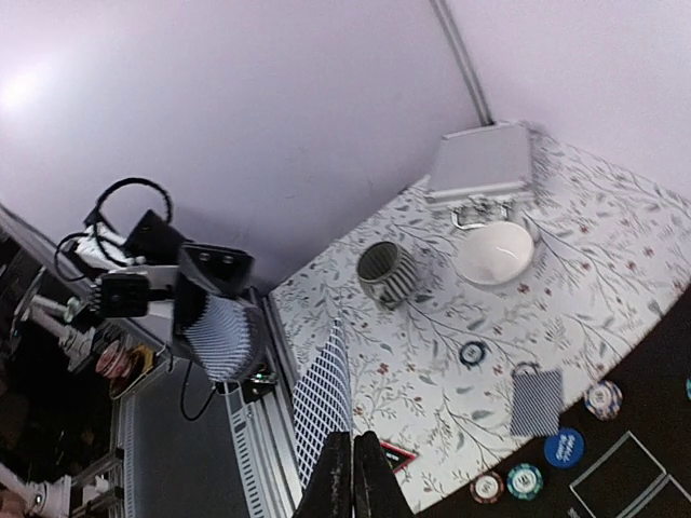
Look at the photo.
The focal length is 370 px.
Q: Given a maximum jaw aperture of 200 millimeters, is the striped mug too wide to be grasped between the jaws?
A: No.
Q: Taking the striped mug as the reference point, is the white bowl @ <498, 250> to the right or to the left in the picture?
A: right
